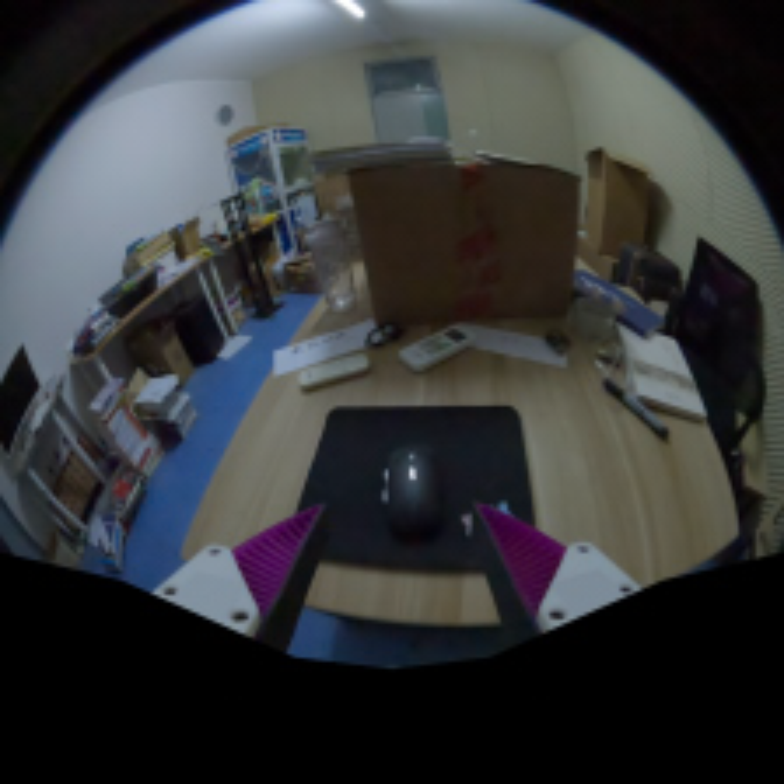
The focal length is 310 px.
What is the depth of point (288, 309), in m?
2.45
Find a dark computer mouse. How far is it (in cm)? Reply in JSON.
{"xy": [414, 512], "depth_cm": 26.9}
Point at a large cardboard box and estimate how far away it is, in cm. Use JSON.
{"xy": [446, 243], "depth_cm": 47.0}
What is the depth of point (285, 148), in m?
2.41
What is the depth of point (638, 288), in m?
1.25
